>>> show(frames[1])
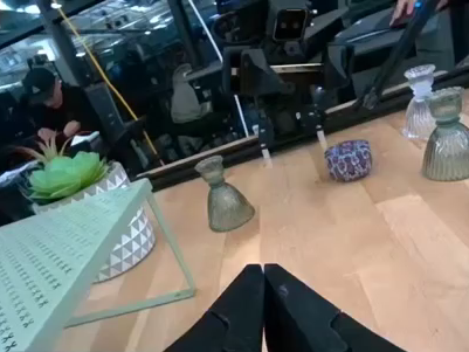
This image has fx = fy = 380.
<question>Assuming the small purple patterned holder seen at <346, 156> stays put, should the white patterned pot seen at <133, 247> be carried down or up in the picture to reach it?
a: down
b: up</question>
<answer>b</answer>
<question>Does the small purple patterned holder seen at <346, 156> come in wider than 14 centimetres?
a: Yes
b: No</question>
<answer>b</answer>
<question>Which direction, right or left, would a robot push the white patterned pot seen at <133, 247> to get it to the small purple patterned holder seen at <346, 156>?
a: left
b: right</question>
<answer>b</answer>
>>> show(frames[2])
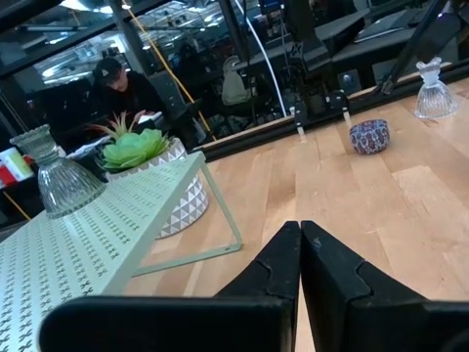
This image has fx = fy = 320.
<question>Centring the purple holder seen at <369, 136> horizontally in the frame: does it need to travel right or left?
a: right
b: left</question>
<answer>b</answer>
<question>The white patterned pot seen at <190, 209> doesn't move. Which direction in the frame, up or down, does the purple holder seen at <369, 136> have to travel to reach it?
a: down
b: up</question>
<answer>a</answer>
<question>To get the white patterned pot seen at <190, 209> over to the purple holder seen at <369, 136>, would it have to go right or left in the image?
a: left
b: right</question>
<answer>b</answer>
